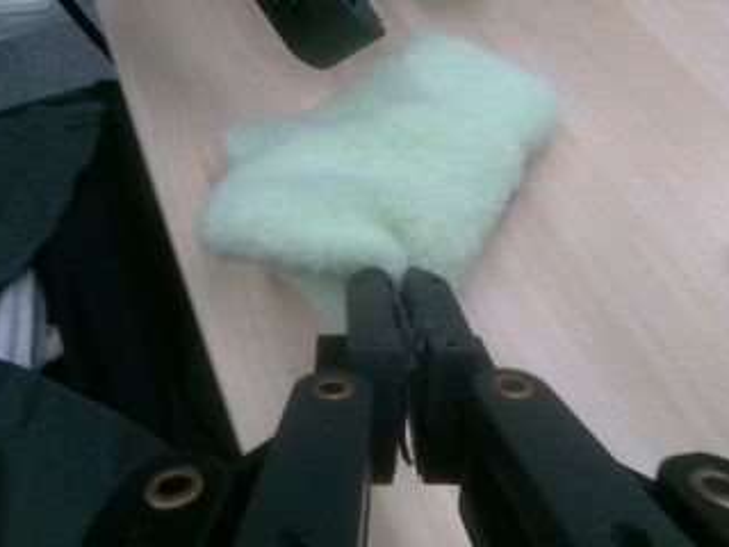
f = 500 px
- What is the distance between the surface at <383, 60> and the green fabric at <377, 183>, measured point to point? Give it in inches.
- Best guess: 3 in.
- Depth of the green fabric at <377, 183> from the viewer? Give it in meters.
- Estimated at 0.12 m.
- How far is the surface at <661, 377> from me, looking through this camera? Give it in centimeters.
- Roughly 13 cm.
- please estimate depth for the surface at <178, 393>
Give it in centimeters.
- Close to 21 cm.
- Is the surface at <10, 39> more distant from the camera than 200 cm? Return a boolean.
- False
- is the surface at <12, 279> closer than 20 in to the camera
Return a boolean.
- True
